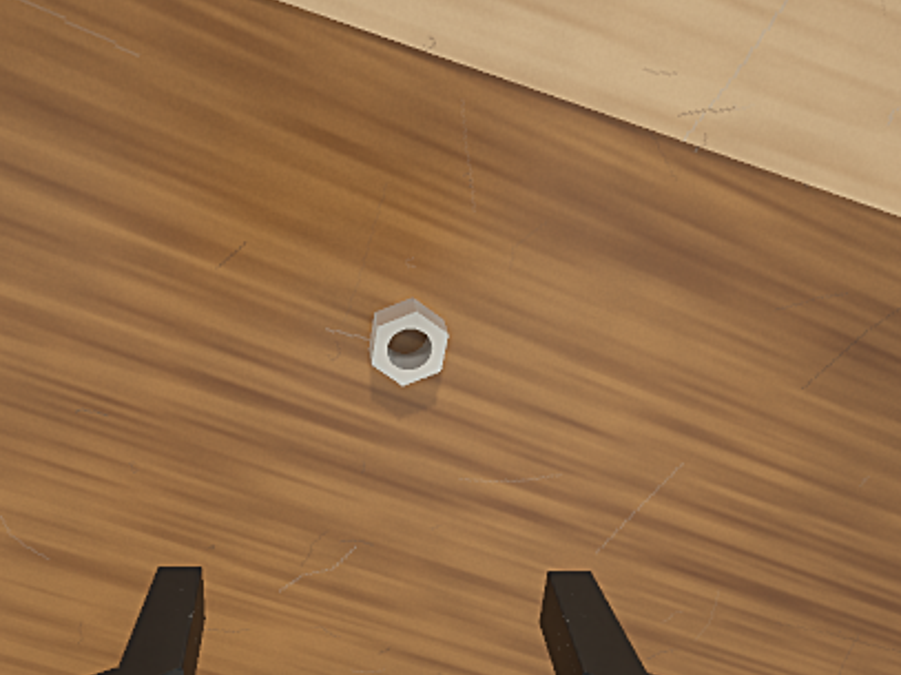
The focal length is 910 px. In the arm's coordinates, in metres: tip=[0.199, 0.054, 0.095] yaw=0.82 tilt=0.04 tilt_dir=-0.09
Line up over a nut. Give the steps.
Nut: pixel (417, 359)
Spot straight below the gripper: (351, 394)
Error right in the picture ≈ 0.014 m
Error up in the picture ≈ 0.012 m
Picture right, in the arm's axes = (cos(yaw), sin(yaw)) = (cos(0.82), sin(0.82)) = (0.682, 0.731)
Picture up, in the arm's axes = (-sin(yaw), cos(yaw)) = (-0.731, 0.682)
Move = error right × picture right + error up × picture up = 0.014 × (0.682, 0.731) + 0.012 × (-0.731, 0.682) = (0.001, 0.018) m
New position = tip + move = (0.199, 0.054) + (0.001, 0.018) = (0.200, 0.072) m
Length of the move = √(0.001² + 0.018²) = 0.018 m
Lined up before moving (within 0.02 m)? 0.018 < 0.02, so yes
